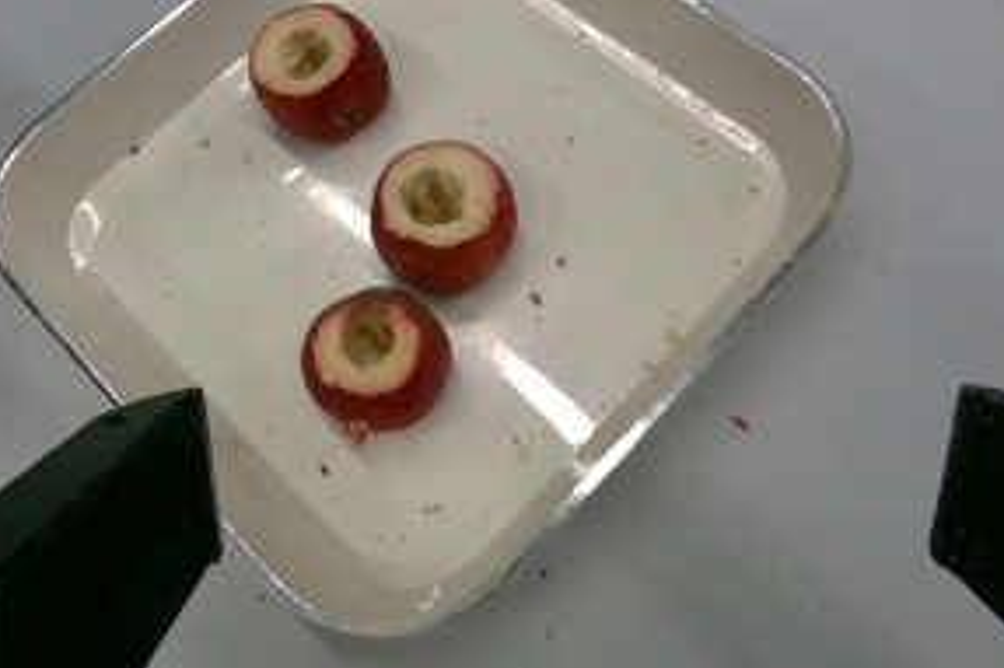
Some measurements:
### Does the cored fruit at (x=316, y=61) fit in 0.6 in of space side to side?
No.

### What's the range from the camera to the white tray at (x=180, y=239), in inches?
7.1 in or so.

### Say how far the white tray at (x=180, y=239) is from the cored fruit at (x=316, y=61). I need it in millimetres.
Close to 54 mm.

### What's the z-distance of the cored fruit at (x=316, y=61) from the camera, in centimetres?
18.2 cm, roughly.

